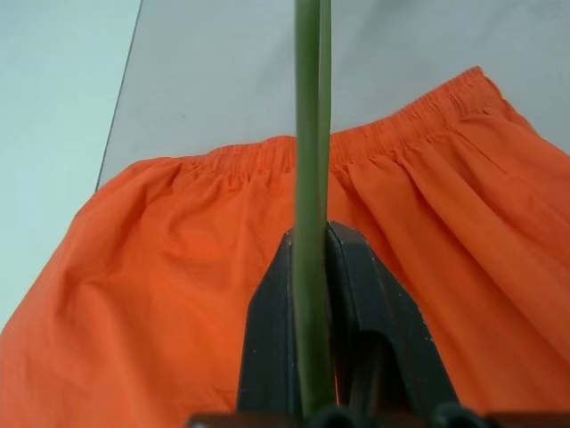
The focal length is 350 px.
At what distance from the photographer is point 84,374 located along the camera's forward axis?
17.0 centimetres

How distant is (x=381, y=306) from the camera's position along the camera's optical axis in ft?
0.210

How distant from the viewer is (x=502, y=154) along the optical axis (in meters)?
0.188

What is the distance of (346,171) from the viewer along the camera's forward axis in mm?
210

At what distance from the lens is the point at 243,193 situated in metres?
0.211

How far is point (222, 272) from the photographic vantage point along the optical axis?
182mm

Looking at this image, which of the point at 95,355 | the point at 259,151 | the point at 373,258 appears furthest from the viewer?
the point at 259,151

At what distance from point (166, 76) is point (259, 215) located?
0.726 ft

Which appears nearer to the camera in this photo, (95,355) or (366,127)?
(95,355)

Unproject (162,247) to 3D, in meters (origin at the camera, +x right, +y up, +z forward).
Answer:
(-0.073, -0.020, 0.208)

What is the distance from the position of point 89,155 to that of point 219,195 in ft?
0.620

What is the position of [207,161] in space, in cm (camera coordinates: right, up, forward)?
(-5.2, 3.4, 23.3)

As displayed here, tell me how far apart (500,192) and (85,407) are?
9.03 inches

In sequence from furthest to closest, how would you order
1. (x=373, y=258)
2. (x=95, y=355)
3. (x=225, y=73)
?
1. (x=225, y=73)
2. (x=95, y=355)
3. (x=373, y=258)

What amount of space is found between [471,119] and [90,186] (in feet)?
0.997

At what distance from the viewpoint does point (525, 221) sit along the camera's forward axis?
0.551ft

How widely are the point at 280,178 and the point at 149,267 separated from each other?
9.2 cm

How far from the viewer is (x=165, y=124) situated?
0.314 meters

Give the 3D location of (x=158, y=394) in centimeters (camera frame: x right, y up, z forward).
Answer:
(-5.8, -8.3, 15.8)

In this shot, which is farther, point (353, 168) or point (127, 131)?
point (127, 131)

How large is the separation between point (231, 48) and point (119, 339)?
0.886 ft

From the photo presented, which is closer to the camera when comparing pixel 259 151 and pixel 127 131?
pixel 259 151

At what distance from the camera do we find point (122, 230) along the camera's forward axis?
0.711 ft
